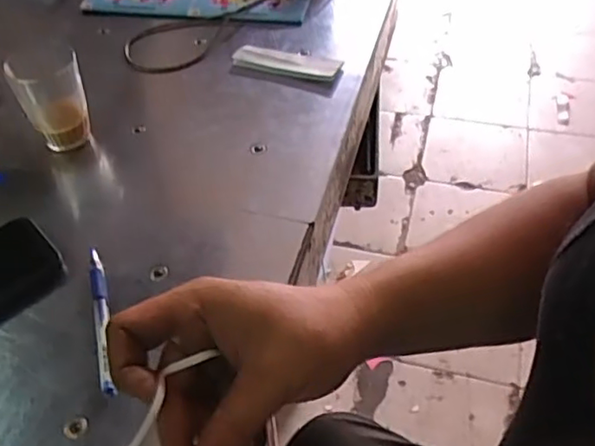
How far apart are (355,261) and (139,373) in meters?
1.25

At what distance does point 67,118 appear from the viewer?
590 mm

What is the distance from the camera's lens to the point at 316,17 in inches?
30.21

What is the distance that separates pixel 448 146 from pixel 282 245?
1.29 m

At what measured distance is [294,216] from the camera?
551 millimetres

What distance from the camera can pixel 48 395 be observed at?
1.440 ft

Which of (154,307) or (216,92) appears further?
(216,92)

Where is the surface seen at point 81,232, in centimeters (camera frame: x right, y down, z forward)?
(-19.1, 0.8, 53.5)

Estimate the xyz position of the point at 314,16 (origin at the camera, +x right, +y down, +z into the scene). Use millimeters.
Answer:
(22, -262, 770)

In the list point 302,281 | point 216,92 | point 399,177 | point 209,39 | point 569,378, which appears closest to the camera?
point 569,378

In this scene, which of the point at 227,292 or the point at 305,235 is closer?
the point at 227,292

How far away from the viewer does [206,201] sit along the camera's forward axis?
1.824 feet

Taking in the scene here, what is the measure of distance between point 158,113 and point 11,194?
0.557 feet

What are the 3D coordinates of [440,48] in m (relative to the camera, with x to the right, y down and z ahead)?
(0.463, -0.569, 1.992)

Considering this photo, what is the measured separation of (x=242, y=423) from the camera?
0.29m

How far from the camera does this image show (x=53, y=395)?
439mm

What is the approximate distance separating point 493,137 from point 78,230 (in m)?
1.44

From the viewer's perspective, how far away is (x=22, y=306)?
489mm

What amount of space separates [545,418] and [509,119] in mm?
1653

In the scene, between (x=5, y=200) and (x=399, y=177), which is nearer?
(x=5, y=200)

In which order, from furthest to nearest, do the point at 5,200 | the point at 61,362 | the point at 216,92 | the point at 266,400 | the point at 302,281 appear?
the point at 216,92 → the point at 5,200 → the point at 302,281 → the point at 61,362 → the point at 266,400

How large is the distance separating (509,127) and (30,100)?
147.8 cm

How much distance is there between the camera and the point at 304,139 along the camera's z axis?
61.5cm
